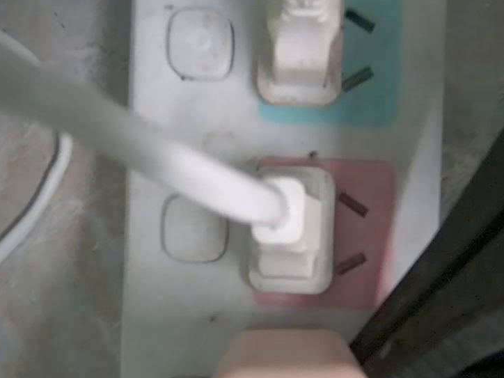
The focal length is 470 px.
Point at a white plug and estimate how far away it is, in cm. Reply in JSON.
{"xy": [298, 69], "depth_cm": 10.4}
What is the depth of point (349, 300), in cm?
11.3
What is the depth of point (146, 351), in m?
0.115
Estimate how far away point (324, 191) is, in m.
0.105
